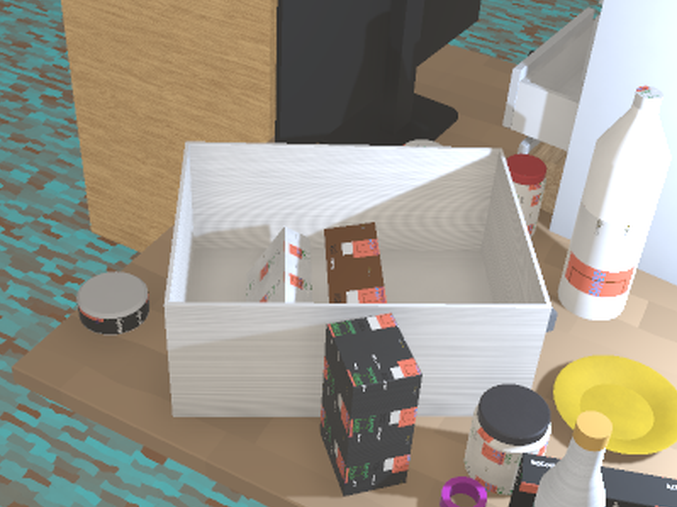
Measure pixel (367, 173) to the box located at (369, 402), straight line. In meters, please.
roughly 0.40 meters
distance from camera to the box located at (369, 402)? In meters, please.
I'd say 0.96 meters.
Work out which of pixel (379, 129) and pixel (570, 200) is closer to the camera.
Pixel (570, 200).
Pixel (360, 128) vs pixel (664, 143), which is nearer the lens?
I'd say pixel (664, 143).
